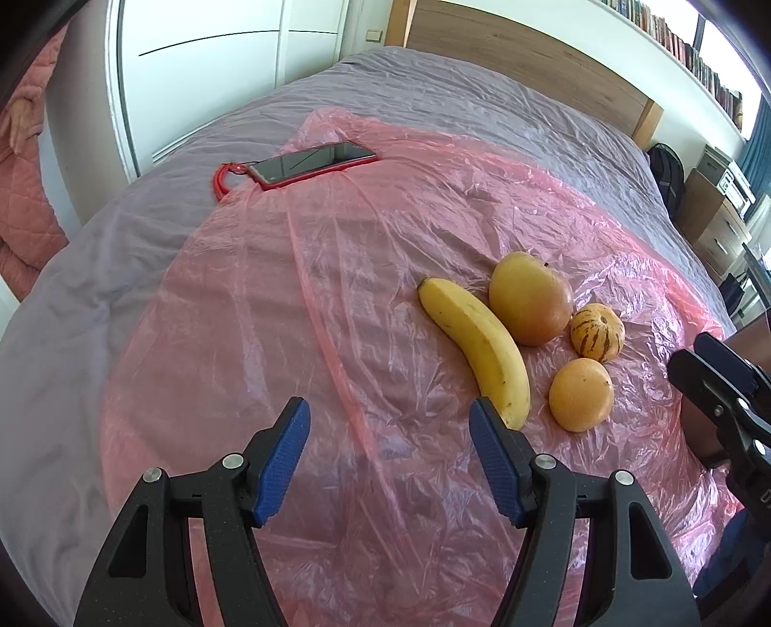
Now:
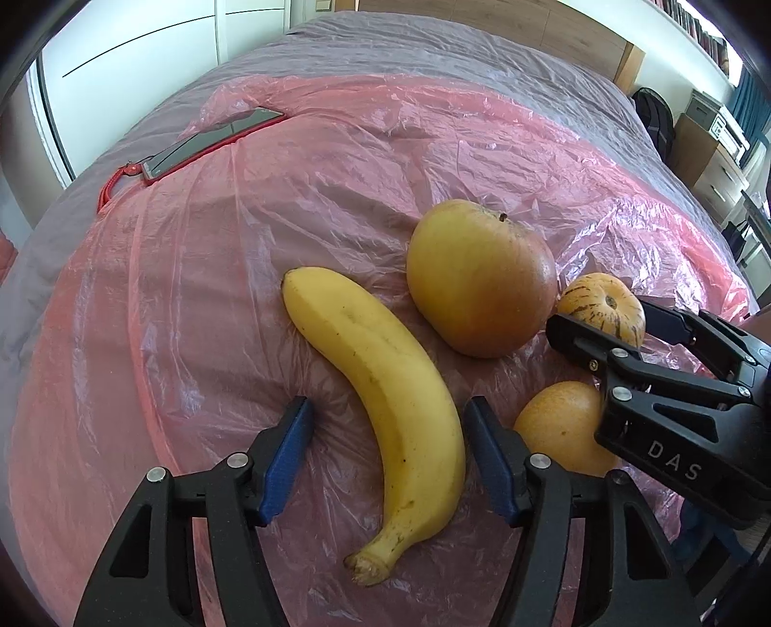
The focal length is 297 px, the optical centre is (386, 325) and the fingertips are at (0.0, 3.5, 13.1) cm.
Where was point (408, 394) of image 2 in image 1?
[504, 349]
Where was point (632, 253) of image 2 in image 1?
[622, 295]
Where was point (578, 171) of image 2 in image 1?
[590, 233]
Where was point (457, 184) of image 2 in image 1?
[513, 238]
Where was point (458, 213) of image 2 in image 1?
[524, 261]
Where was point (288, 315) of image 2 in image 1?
[421, 304]
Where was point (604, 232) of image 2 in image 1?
[604, 279]
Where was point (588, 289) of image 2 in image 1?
[590, 311]
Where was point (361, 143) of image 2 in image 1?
[449, 198]
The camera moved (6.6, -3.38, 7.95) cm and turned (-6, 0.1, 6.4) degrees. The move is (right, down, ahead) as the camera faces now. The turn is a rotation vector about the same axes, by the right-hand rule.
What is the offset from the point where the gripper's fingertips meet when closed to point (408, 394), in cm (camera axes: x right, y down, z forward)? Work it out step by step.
In image 1: (504, 349)
Lens distortion: too large to triangulate
Depth by eye ≈ 9.6 cm
Right of the camera = (x − centre x) × depth / focal length = (408 − 386) × 9.6 / 297 = 0.7 cm
Down from the camera = (y − centre y) × depth / focal length = (394 − 325) × 9.6 / 297 = 2.2 cm
From the fingertips = (right, down, depth) − fingertips = (0.7, 2.2, 9.6) − (0.0, 3.5, 13.1) = (0.7, -1.3, -3.5) cm
Between the fingers? no
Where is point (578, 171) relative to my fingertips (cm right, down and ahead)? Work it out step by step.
In image 1: (590, 233)
Lens distortion: too large to triangulate
Depth by eye ≈ 20.4 cm
Right of the camera ≈ 17.7 cm
Down from the camera ≈ -14.2 cm
From the fingertips = (right, down, depth) − fingertips = (17.7, -14.2, 20.4) − (0.0, 3.5, 13.1) = (17.7, -17.7, 7.3) cm
Between the fingers? no
